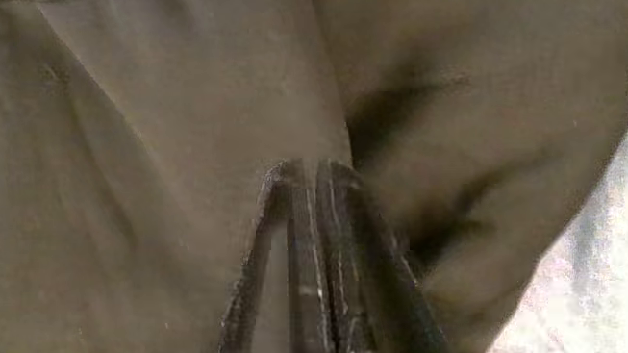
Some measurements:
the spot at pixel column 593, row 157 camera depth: 203mm
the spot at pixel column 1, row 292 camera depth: 215mm
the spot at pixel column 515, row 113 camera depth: 196mm
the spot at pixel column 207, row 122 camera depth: 181mm
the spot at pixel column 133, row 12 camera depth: 177mm
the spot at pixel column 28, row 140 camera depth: 208mm
